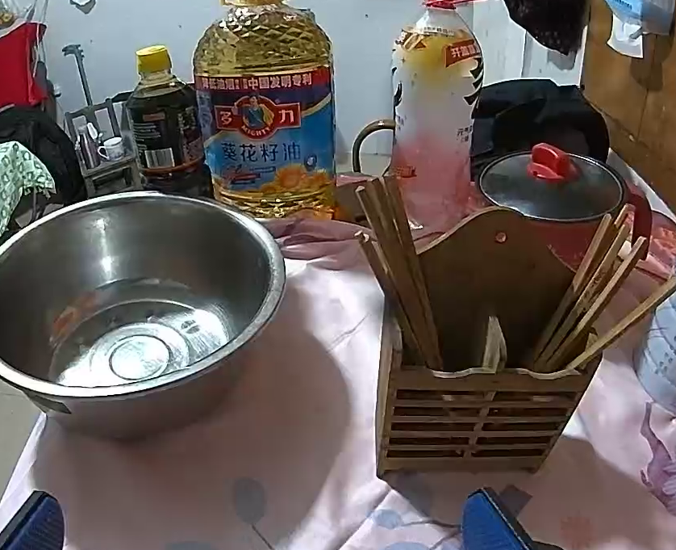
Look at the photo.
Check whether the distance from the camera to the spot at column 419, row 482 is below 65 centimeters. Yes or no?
Yes.

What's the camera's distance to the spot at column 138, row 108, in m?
Around 0.454 meters.

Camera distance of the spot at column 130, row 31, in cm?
Around 225.6 centimeters.

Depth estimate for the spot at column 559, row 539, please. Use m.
Around 0.318 meters.

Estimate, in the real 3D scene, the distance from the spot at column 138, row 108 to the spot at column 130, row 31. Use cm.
Around 230.6 centimeters.

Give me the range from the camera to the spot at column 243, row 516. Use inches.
Around 13.1 inches.

